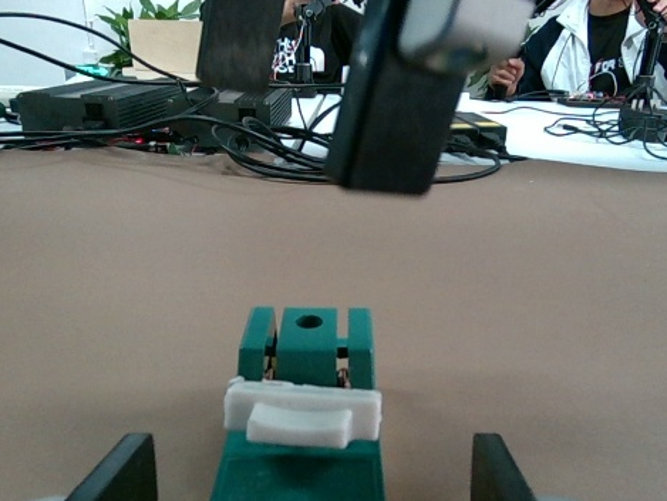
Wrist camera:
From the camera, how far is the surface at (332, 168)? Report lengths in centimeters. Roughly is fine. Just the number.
14

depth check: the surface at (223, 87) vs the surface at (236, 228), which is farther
surface at (236, 228)

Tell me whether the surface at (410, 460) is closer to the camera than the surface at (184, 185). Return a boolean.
true

